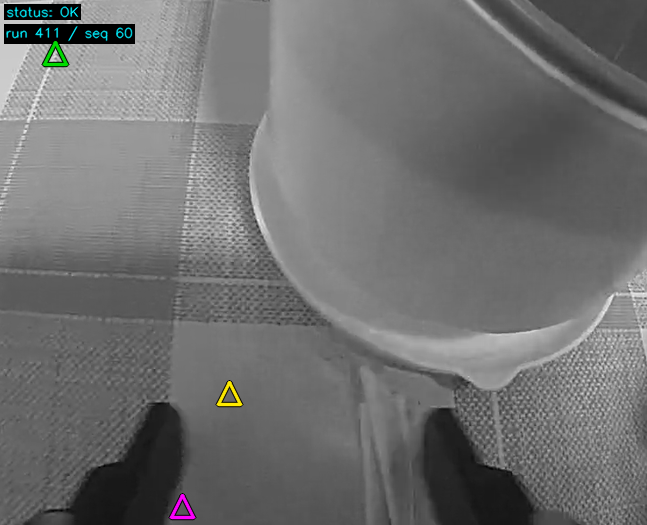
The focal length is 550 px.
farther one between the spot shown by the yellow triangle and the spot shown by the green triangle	the spot shown by the green triangle
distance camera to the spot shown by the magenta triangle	12 cm
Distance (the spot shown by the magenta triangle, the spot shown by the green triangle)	17 cm
